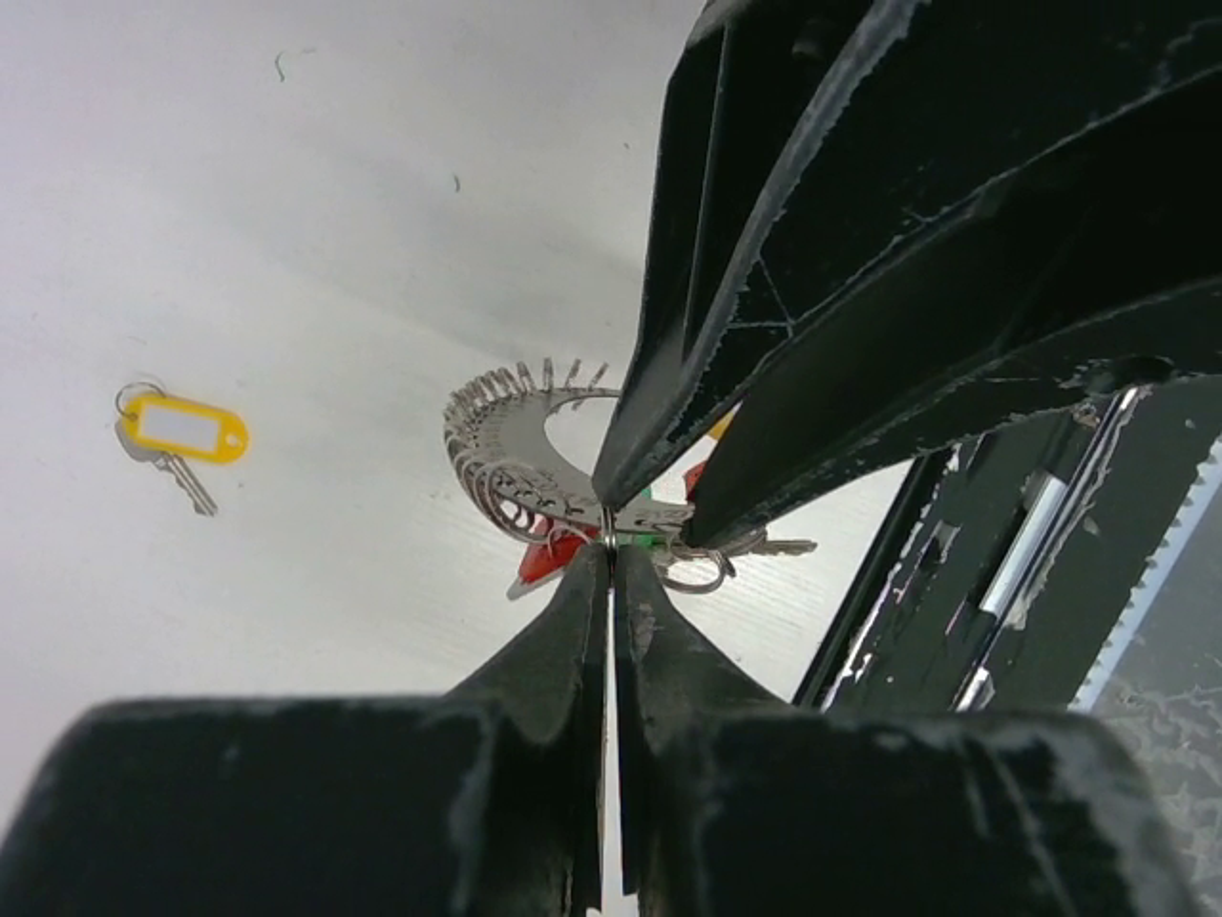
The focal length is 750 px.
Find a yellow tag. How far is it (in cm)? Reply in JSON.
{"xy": [159, 421], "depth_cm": 30.3}
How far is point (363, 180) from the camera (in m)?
0.29
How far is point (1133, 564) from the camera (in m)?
0.35
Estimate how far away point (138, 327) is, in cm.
29.8
